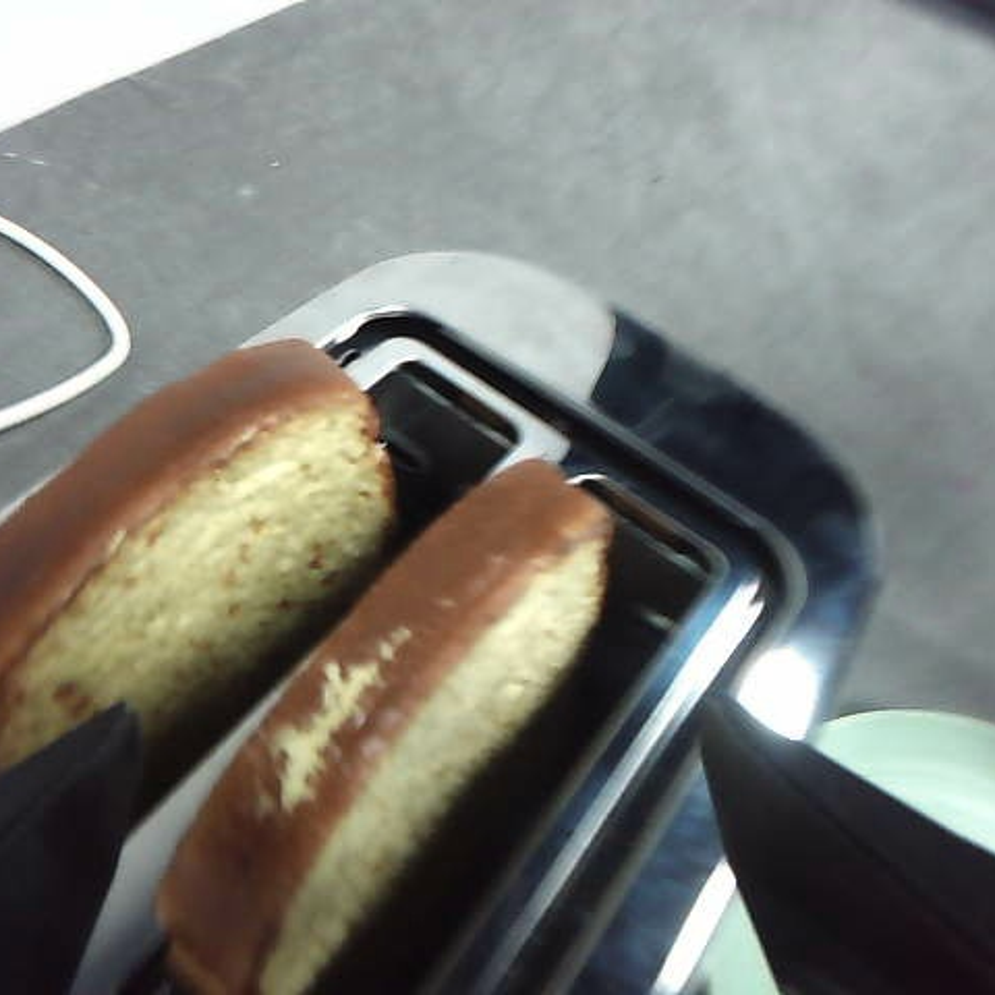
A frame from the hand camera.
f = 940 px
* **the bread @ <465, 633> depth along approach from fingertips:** 2.0 centimeters
